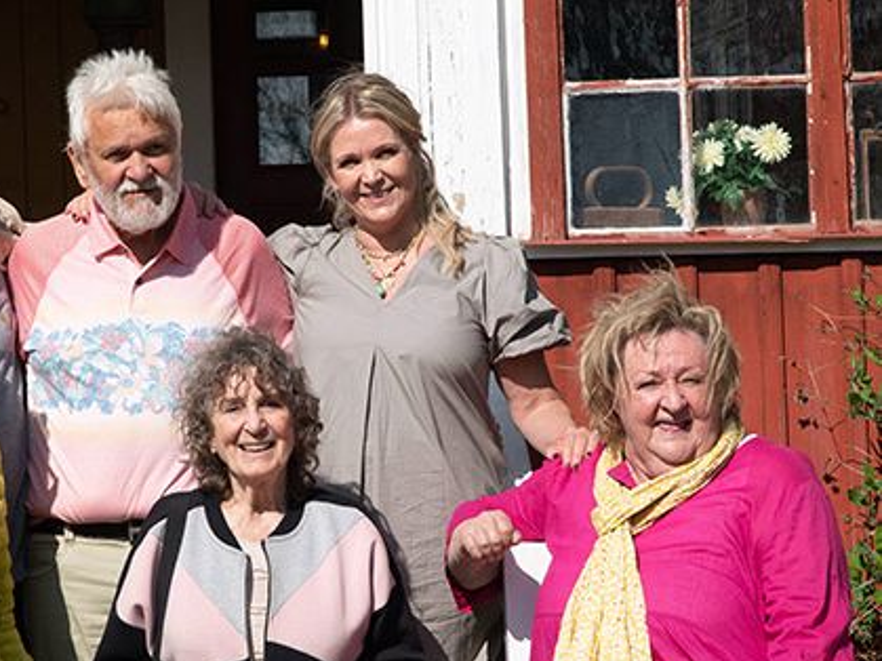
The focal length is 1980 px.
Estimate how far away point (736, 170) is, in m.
5.496
